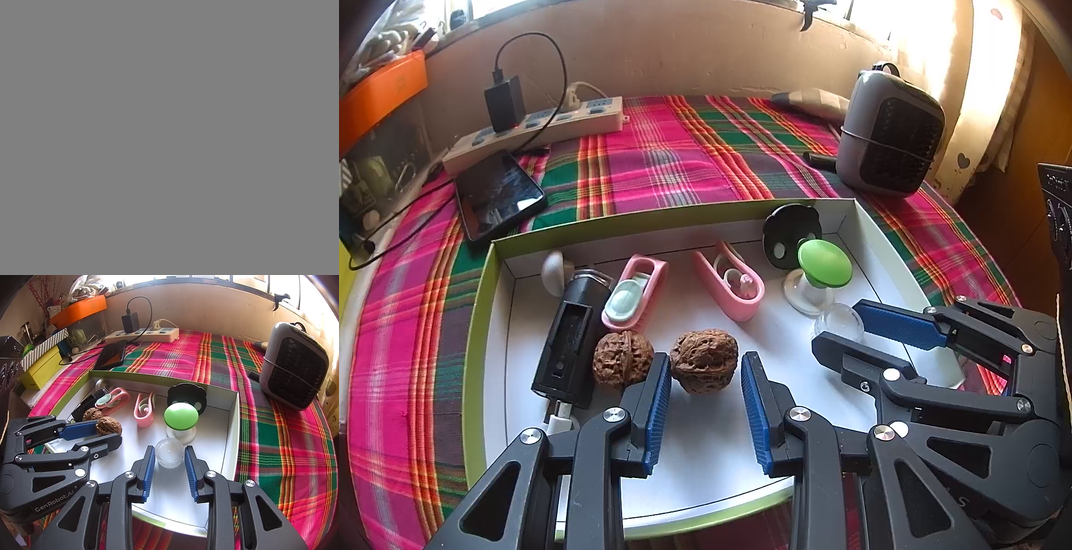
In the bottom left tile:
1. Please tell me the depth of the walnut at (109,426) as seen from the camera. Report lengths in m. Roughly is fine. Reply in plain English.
Estimated at 0.13 meters.
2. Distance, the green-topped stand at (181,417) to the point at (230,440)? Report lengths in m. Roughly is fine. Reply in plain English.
I'd say 0.06 meters.
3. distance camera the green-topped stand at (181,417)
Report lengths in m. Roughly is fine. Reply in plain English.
Close to 0.12 meters.
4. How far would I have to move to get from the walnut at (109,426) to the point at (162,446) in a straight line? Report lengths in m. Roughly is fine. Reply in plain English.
That's roughly 0.06 meters.
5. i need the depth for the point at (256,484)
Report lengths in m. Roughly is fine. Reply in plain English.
Roughly 0.06 meters.
